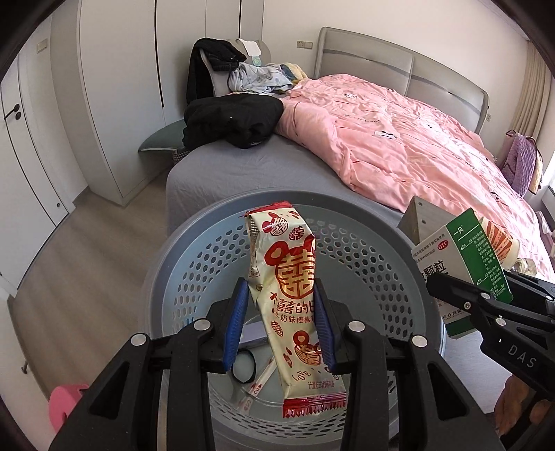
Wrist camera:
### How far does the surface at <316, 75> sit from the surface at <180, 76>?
Best guess: 52.1 inches.

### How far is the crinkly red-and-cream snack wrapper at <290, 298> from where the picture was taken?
The depth is 4.3 inches.

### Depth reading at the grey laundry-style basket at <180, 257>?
The grey laundry-style basket at <180, 257> sits about 7.2 inches away.

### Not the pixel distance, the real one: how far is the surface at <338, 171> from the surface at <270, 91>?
Best guess: 40.5 inches.

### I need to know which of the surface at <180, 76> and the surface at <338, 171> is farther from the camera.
The more distant is the surface at <180, 76>.

